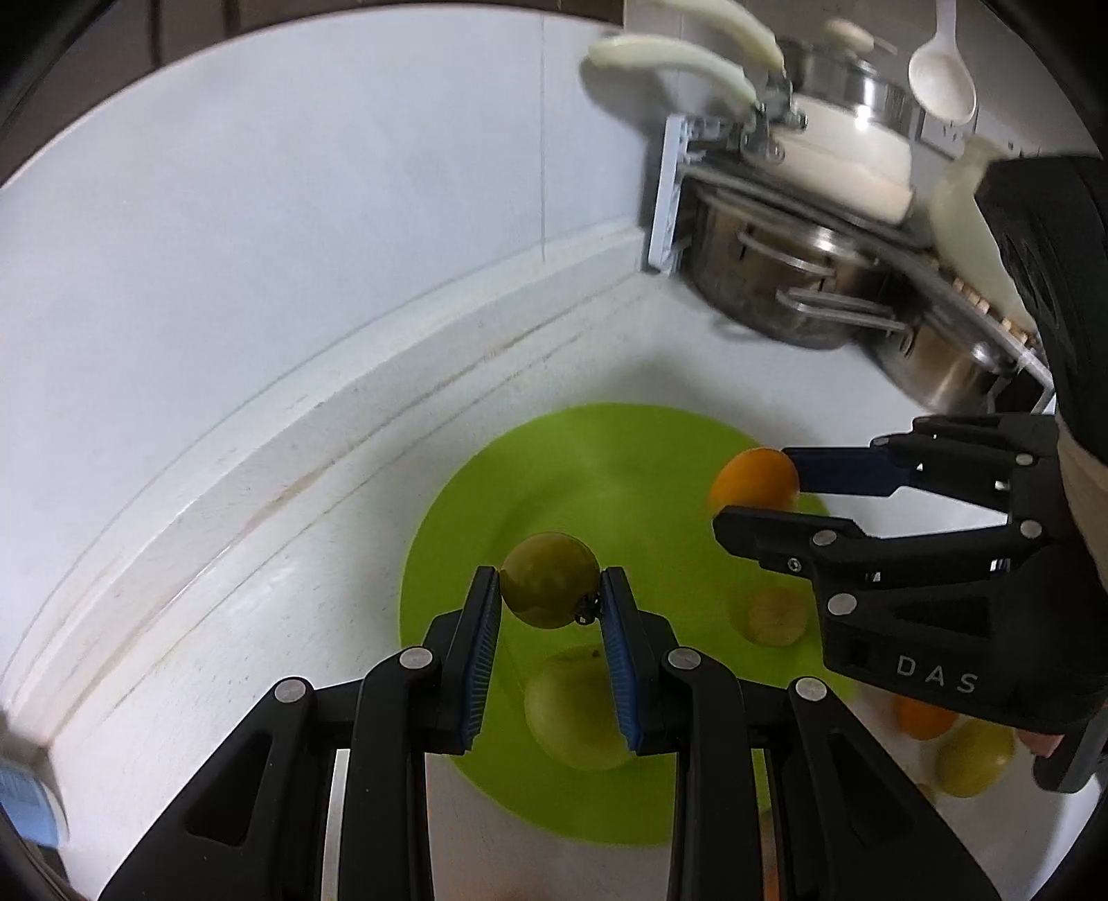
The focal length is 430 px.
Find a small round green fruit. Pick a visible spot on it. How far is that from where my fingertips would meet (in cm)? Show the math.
Where the fingertips would meet: at (548, 580), depth ≈ 13.1 cm
Small round green fruit: at (550, 579), depth ≈ 11.0 cm
Ahead = object depth − fingertip depth = 11.0 − 13.1 = -2.1 cm
Right of the fingertips ≈ 0.1 cm
Down from the fingertips ≈ -0.6 cm
Straight-line distance = √(ahead² + right² + down²) = √((-2.1)² + 0.1² + (-0.6)²) = 2.2 cm
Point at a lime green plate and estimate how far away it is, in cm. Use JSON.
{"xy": [588, 457], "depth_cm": 22.7}
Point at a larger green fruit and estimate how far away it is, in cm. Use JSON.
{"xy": [578, 707], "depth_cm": 11.8}
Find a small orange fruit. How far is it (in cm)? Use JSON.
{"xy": [754, 478], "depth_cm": 13.9}
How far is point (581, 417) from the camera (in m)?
0.234
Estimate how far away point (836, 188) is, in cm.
21.5
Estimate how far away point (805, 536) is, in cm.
10.3
